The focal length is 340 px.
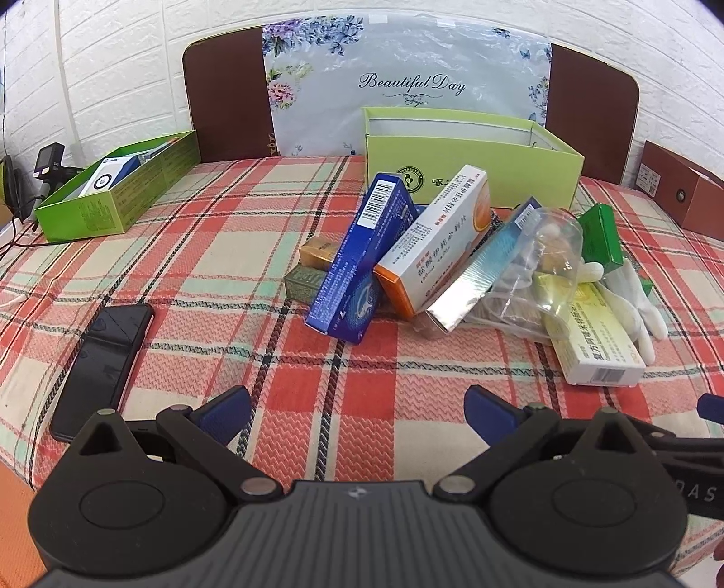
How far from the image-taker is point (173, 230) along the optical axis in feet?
1.23

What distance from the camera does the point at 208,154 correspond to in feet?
1.86

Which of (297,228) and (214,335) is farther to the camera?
(297,228)

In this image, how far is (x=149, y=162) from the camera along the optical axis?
1.341 feet

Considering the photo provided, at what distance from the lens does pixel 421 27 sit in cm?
38.5

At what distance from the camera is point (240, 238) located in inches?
13.85

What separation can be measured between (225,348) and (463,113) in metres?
0.44

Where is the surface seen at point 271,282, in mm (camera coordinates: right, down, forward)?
(-77, -22, 297)

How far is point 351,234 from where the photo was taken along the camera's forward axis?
20.3 centimetres

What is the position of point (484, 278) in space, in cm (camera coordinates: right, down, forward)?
(8.7, -1.9, 21.9)

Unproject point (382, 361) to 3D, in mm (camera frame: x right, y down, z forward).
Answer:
(17, 38, 230)

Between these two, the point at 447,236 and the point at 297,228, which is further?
the point at 297,228

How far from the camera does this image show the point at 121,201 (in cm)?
36.5

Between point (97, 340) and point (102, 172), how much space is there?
0.33 metres

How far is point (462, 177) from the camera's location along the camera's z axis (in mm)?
224

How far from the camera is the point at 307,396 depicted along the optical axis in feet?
0.69

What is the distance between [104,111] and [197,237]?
0.54 meters

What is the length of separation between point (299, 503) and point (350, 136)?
578mm

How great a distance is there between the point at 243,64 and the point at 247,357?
510mm

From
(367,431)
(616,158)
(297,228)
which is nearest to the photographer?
(367,431)

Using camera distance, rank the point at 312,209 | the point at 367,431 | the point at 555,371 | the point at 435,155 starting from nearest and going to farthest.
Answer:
1. the point at 367,431
2. the point at 555,371
3. the point at 435,155
4. the point at 312,209

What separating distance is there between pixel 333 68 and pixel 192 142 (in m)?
0.30
